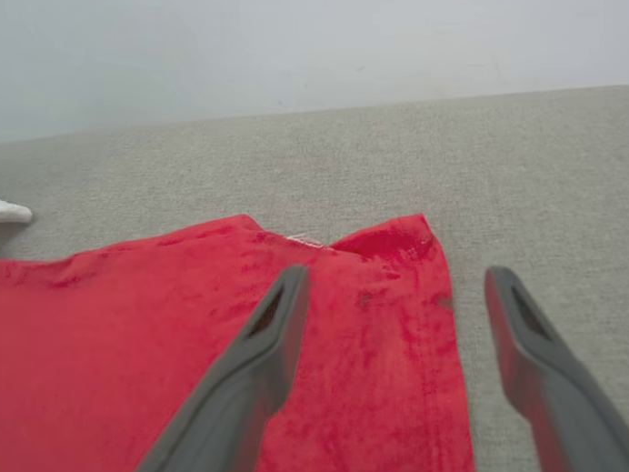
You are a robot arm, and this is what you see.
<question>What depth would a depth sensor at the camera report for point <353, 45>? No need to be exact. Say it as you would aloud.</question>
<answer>twenty-one inches</answer>
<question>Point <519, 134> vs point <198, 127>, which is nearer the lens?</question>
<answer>point <519, 134></answer>
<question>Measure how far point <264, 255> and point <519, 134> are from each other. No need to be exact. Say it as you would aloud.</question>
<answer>nine inches</answer>
